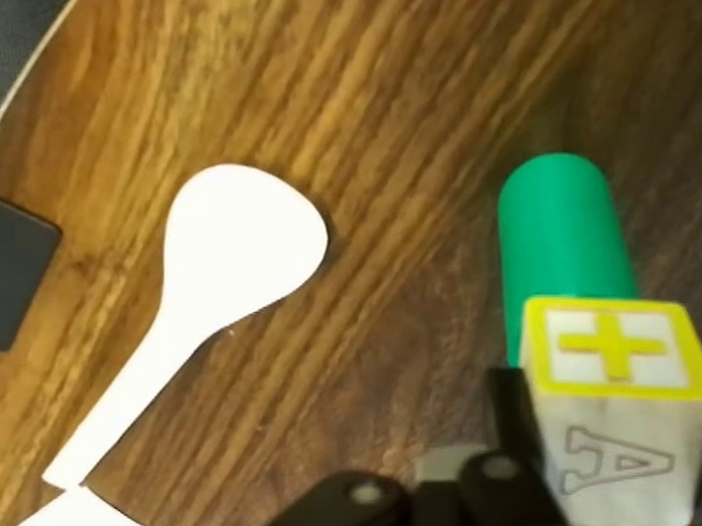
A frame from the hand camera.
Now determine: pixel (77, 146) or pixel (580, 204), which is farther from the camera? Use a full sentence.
Ranking pixel (77, 146) and pixel (580, 204) by depth, the farther comes out as pixel (77, 146).
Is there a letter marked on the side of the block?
Yes, there is a letter A on its side.
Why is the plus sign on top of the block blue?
It's yellow, not blue.
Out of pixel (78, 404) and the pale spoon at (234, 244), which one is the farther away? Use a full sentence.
Seen from the camera, of pixel (78, 404) and the pale spoon at (234, 244) the further one is pixel (78, 404).
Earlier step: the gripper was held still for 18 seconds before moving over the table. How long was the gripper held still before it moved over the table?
18 seconds
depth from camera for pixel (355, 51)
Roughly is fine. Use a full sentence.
The depth of pixel (355, 51) is 21 centimetres.
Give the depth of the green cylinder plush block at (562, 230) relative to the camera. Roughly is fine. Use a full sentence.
The distance between the lens and the green cylinder plush block at (562, 230) is 19 centimetres.
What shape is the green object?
A cylinder
